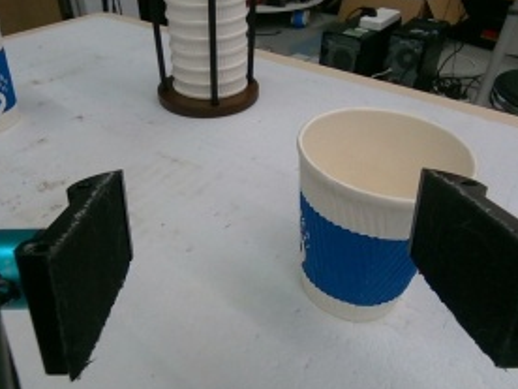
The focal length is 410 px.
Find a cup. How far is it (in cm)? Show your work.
Location: (368, 147)
Edge pixels: (386, 111), (386, 312)
Size in pixels = 312 - 111 = 201 px
Actual size ≈ 10.4 cm
Distance = focal length · actual size / size in pixels = 410 · 10.4 / 201 = 21.2 cm
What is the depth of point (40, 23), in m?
1.830
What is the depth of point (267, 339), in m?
0.211
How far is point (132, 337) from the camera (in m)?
0.213
